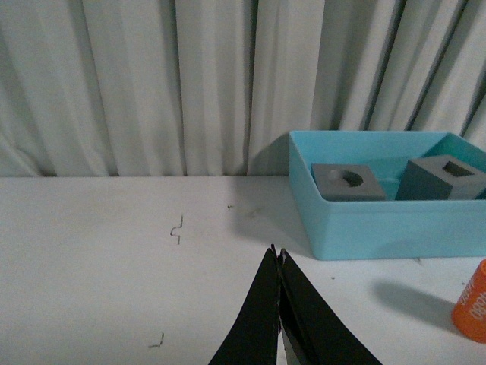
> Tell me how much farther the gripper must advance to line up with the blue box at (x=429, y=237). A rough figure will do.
The remaining forward travel before the fingers are even with the blue box at (x=429, y=237) is 0.24 m.
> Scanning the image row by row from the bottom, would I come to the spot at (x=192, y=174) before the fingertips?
No.
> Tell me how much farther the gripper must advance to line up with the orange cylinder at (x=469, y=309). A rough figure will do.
The remaining forward travel before the fingers are even with the orange cylinder at (x=469, y=309) is 0.13 m.
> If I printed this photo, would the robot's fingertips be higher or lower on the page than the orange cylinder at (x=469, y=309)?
In the photo, the robot's fingertips appear higher than the orange cylinder at (x=469, y=309).
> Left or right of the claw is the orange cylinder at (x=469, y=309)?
Measured against the claw, the orange cylinder at (x=469, y=309) lies right.
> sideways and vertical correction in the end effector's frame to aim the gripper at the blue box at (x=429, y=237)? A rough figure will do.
In the gripper's frame, pointing the fingers straight at the blue box at (x=429, y=237) calls for a shift of 0.24 m right and 0.19 m down.
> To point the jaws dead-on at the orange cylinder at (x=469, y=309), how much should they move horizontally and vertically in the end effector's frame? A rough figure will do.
In gripper coordinates, pointing the fingers straight at the orange cylinder at (x=469, y=309) calls for a shift of 0.23 m right and 0.20 m down.
